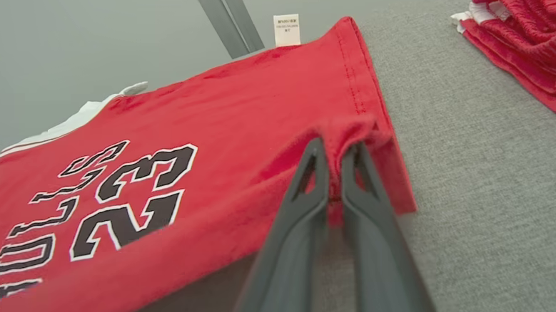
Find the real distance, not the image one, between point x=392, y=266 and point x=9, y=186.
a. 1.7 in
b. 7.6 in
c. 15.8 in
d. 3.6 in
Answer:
c
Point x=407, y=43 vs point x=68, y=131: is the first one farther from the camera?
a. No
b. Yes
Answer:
a
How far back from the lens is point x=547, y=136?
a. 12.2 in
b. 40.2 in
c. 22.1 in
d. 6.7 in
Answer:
d
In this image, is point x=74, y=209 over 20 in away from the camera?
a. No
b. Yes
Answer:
a
